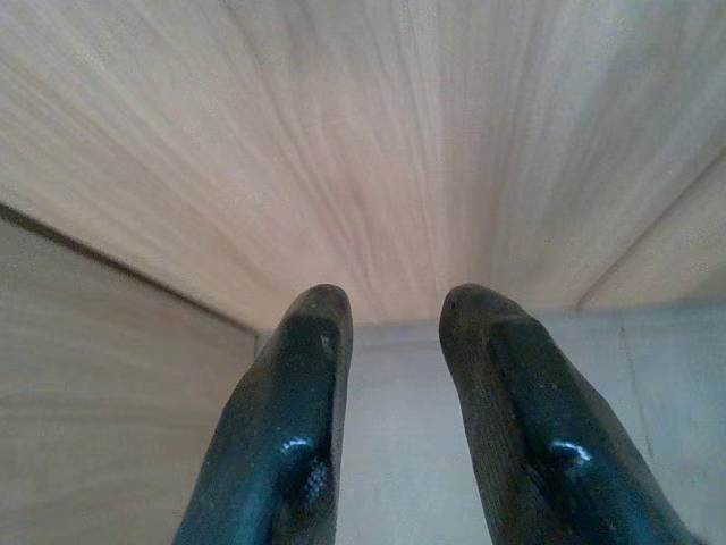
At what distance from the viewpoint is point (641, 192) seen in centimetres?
34.0

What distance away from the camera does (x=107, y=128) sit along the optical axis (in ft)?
0.793

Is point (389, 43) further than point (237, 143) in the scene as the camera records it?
No

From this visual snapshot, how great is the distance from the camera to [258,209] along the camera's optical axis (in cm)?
33.6

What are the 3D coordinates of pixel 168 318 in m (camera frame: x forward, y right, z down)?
(0.481, -0.214, 0.051)

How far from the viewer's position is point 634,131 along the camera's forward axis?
26.7 cm

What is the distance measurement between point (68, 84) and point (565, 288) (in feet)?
1.776

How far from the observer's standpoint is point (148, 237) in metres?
0.369

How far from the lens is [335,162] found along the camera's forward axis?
0.941 feet

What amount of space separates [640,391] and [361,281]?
17.78 inches

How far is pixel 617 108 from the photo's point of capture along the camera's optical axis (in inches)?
9.73

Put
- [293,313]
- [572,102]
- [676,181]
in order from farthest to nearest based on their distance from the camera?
[676,181] > [572,102] > [293,313]

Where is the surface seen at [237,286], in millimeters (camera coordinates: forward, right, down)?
(498, -144, 17)

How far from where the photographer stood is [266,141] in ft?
0.856

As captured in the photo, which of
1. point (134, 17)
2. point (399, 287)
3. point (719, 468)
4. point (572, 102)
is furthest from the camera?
point (719, 468)

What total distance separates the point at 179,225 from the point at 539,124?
0.266 m

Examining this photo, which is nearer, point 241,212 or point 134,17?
point 134,17

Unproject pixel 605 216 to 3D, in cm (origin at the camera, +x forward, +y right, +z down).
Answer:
(37.6, 20.0, -4.6)

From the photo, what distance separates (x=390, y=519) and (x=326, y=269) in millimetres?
427

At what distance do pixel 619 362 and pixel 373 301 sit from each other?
380 millimetres

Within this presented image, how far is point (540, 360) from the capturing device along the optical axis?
6.5cm

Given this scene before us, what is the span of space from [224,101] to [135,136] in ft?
0.205

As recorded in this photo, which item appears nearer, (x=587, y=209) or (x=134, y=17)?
(x=134, y=17)
